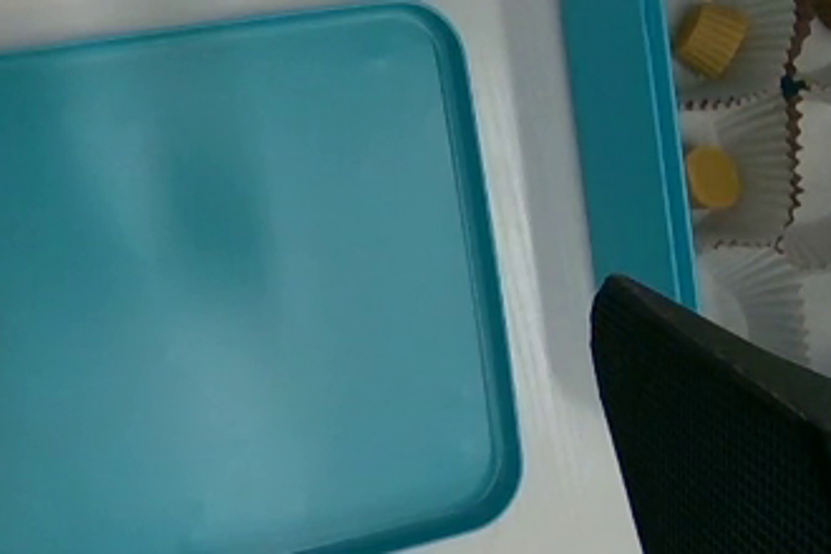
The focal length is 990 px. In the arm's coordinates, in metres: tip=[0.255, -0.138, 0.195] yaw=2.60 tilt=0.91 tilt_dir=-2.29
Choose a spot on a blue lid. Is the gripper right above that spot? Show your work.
Blue lid: at (212, 290)
Spot straight below the gripper: (175, 244)
Offset right in the image ≈ 0.012 m
Offset up in the image ≈ -0.016 m
Image right, in the arm's axes = (cos(yaw), sin(yaw)) = (cos(2.60), sin(2.60)) = (-0.857, 0.516)
Image up, in the arm's axes = (-sin(yaw), cos(yaw)) = (-0.516, -0.857)
Move = offset right × image right + offset up × image up = 0.012 × (-0.857, 0.516) + (-0.016) × (-0.516, -0.857) = (-0.002, 0.020) m
Target = tip + move = (0.255, -0.138) + (-0.002, 0.020) = (0.253, -0.118) m
Distance to move = √((-0.002)² + 0.020²) = 0.02010 m
Lined up (within 0.02 m)? 0.02010 ≥ 0.02, so no
